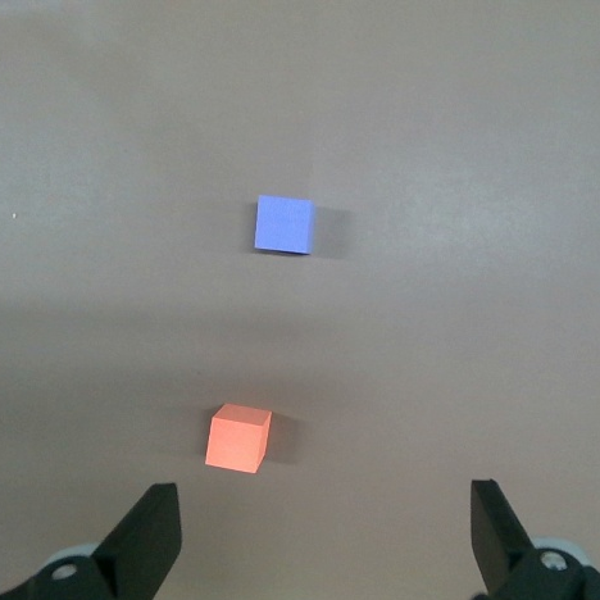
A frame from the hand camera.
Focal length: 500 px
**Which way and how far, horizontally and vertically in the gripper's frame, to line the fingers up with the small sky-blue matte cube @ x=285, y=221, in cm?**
6.8 to the left, 11.3 up

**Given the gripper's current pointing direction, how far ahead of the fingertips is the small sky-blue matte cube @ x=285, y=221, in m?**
0.416

